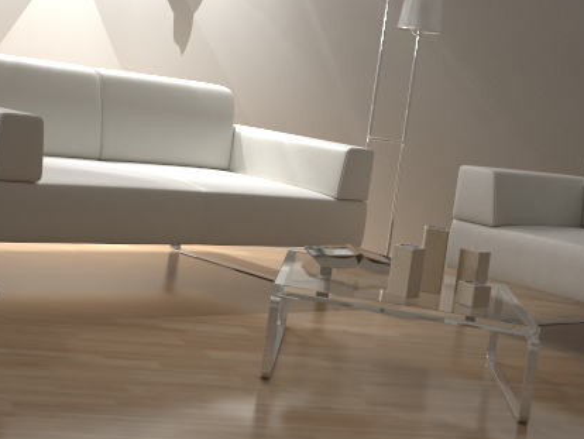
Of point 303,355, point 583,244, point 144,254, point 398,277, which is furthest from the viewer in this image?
point 144,254

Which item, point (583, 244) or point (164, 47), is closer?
point (583, 244)

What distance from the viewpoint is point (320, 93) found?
237 inches

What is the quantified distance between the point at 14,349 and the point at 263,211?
1446 mm

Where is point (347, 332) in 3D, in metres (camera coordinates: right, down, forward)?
(0.18, 0.36, 4.18)

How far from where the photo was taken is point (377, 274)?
3810 mm

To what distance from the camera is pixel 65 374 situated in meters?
3.06

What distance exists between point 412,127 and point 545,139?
0.77 m

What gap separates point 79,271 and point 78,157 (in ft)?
1.40

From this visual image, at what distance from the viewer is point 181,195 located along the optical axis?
4185 mm

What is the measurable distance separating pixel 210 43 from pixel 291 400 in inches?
115

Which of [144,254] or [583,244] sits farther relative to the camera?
[144,254]

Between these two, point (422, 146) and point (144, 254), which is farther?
point (422, 146)

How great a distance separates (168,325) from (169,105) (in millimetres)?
1346

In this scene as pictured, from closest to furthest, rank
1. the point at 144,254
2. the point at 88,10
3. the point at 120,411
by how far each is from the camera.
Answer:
1. the point at 120,411
2. the point at 144,254
3. the point at 88,10

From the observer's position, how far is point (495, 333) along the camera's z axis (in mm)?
4075

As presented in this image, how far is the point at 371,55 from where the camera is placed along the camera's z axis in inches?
240

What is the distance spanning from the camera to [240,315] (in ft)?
13.7

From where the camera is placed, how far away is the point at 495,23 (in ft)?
20.8

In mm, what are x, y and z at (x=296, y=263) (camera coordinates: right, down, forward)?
(13, 127, 3783)

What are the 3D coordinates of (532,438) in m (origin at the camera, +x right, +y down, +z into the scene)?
(0.59, 0.53, 3.19)

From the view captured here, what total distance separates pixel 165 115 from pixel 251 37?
1100 millimetres

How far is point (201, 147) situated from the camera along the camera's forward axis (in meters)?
5.04
